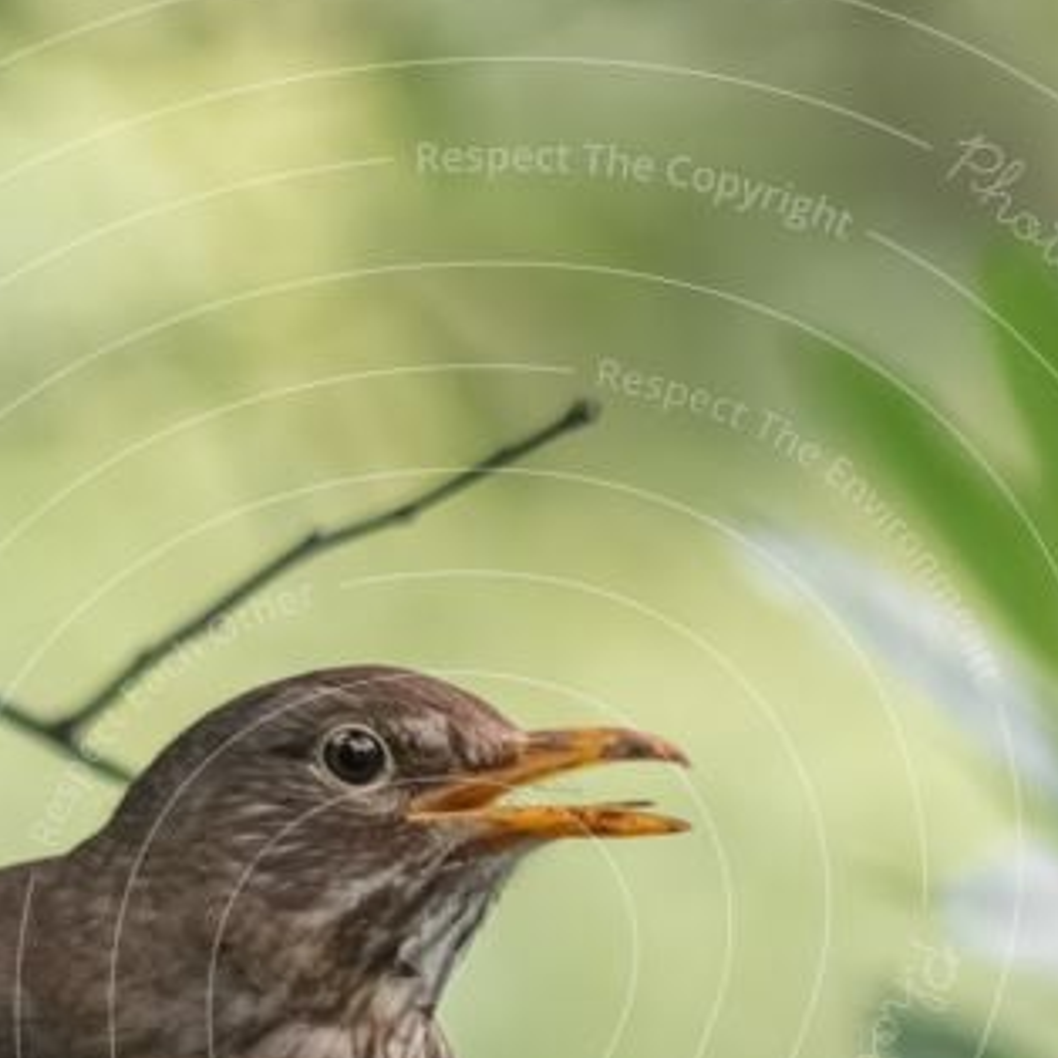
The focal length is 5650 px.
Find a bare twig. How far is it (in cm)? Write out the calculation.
Pixel: (311, 550)
Opposite edges: (55, 719), (594, 402)
Size in the image = √((594 - 55)² + (719 - 402)²) = 625 px
Real size ≈ 5.9 cm
Depth = focal length · real size / size in the image = 5650 · 5.9 / 625 = 53.3 cm
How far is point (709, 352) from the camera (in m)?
0.658
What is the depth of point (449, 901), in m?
0.610
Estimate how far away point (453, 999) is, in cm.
60.6
